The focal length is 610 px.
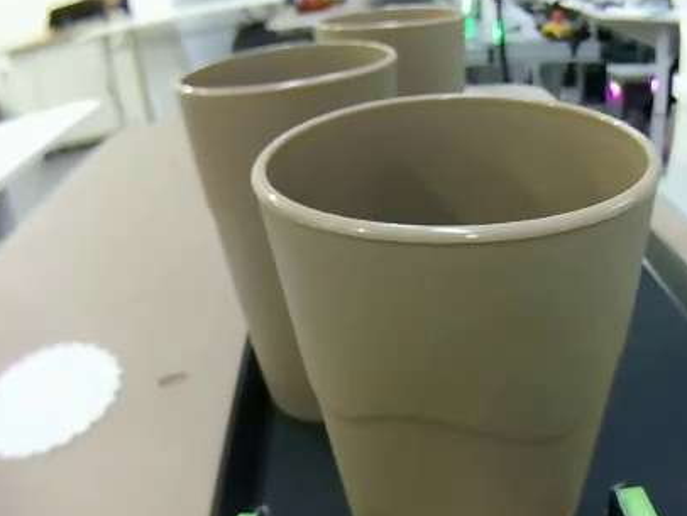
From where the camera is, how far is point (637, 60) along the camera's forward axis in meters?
2.472

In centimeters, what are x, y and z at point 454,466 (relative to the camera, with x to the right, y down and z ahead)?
(2.3, 4.4, 12.3)

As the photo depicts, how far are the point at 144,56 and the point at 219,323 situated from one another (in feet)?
11.481

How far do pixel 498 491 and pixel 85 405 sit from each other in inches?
10.35

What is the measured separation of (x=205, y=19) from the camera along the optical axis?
3.528m

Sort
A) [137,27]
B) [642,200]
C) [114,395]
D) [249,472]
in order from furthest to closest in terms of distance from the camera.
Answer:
[137,27], [114,395], [249,472], [642,200]

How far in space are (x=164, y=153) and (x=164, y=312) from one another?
0.362 meters

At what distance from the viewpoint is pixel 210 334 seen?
1.198 feet

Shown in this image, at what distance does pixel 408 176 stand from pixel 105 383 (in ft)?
0.794

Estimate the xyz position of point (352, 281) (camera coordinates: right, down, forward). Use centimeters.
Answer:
(0.2, 0.4, 10.5)

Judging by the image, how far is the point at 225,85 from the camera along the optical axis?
0.261 m

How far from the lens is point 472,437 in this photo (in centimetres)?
11.7

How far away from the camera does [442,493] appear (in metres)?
0.129

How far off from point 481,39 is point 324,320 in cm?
210.0

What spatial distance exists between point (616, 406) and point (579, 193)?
6.23 inches

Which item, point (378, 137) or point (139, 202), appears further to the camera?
point (139, 202)

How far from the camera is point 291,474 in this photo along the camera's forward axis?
25.7cm

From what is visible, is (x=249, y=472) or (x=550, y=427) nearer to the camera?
(x=550, y=427)

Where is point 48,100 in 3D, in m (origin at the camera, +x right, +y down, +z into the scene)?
(-2.018, -1.085, 3.794)

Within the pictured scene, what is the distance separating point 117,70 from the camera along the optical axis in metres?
3.542

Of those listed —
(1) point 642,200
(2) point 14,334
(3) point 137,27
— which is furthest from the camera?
(3) point 137,27

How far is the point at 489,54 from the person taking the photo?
196.1 cm

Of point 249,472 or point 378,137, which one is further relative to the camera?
point 249,472
